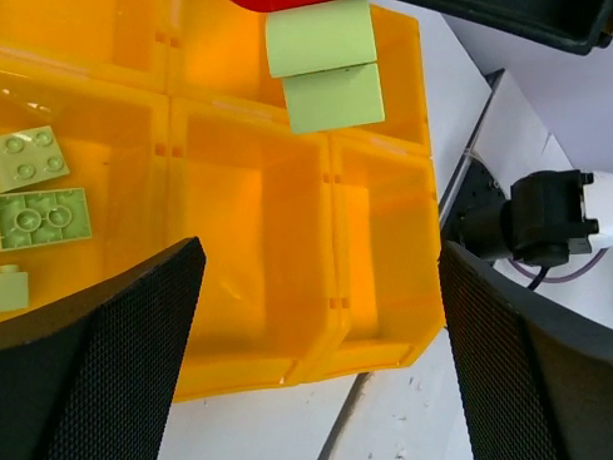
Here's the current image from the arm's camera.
**Question:** Is the claim 'the yellow-green lego at [9, 162] is not on the right side of the photo' correct?
**Answer:** yes

**Question:** When listing objects in order starting from the image's left edge, does the yellow-green lego at [9, 162] come before or after the gripper?
**Answer:** before

